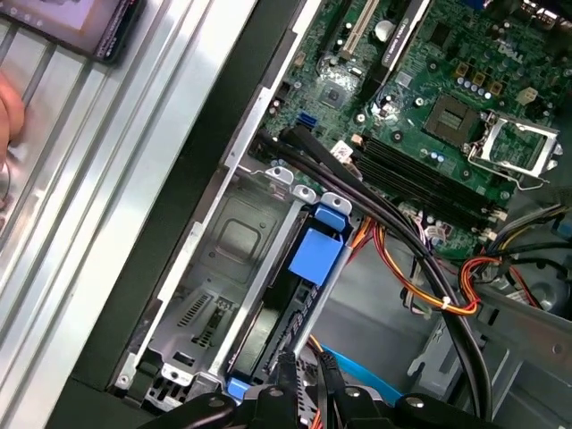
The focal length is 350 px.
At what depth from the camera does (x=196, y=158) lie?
0.17 m

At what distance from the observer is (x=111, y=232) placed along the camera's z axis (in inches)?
13.58

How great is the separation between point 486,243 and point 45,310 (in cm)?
43.3

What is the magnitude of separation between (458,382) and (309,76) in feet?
1.07

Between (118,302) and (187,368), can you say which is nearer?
(118,302)

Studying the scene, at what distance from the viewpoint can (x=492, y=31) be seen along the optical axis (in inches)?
12.97

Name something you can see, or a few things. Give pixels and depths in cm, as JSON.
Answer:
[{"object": "seated disk", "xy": [315, 259], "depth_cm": 19.2}]

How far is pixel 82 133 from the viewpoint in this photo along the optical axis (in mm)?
341

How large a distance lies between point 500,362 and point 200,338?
216 millimetres

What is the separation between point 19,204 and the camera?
342 mm

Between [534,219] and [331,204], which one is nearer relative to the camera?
[331,204]

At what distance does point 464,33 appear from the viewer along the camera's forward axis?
1.084 ft

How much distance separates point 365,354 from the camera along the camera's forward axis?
354 millimetres

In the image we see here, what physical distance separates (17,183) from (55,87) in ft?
0.33

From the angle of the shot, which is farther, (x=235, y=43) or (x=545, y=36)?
(x=545, y=36)

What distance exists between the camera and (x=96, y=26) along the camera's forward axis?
0.33 m

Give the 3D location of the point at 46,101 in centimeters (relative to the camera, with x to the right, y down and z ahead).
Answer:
(-23.2, -11.4, 33.9)

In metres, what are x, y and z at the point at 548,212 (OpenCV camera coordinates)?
(0.243, -0.006, 0.323)
